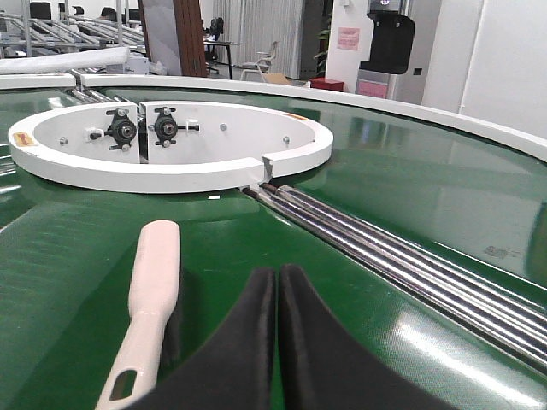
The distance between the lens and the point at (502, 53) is 306.9 cm.
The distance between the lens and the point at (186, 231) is 53.4 cm.
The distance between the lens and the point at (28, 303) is 38.4 cm.
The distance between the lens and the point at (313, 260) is 49.2 cm.
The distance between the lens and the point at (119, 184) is 61.8 cm.
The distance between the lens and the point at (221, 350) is 7.5 cm.
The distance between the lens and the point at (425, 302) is 43.1 cm.
